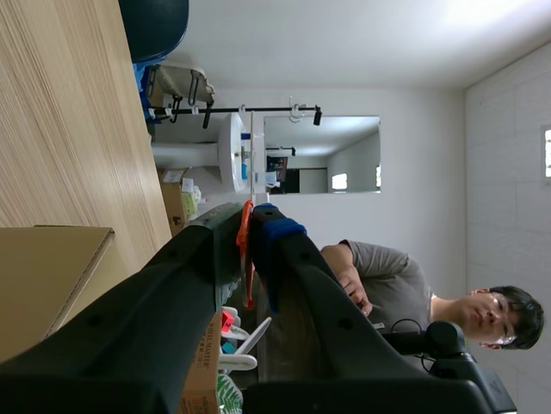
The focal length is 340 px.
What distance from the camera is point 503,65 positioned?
206.1cm

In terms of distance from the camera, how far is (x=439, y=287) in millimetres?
2583

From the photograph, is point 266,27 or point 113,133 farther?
point 266,27

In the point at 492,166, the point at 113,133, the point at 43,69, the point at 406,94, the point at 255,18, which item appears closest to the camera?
the point at 43,69

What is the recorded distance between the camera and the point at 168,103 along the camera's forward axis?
219.6 centimetres

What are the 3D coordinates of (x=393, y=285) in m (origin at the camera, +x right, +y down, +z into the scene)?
(0.369, 0.263, 1.104)

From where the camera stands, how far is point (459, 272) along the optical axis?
257.6cm

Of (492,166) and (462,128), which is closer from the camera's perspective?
(492,166)

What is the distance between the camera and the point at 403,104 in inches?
98.25

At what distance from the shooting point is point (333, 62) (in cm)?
203.5

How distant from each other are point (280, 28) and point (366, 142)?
50.97 inches

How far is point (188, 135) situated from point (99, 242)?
7.624ft

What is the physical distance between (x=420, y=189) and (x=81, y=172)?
2.546 meters

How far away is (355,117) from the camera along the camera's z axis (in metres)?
2.487

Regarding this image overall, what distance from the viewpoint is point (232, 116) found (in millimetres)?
2142

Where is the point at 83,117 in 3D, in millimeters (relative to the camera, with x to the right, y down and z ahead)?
(-194, -86, 328)

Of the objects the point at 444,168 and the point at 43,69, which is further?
the point at 444,168

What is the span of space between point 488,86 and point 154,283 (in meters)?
2.726

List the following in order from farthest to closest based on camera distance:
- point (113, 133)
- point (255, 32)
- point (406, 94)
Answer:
point (406, 94) > point (255, 32) > point (113, 133)

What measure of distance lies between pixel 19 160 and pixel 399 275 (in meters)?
1.084

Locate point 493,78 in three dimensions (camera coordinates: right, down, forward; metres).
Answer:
(1.400, -0.833, 2.187)

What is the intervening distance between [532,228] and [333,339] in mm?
2367

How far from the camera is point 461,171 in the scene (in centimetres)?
253.3
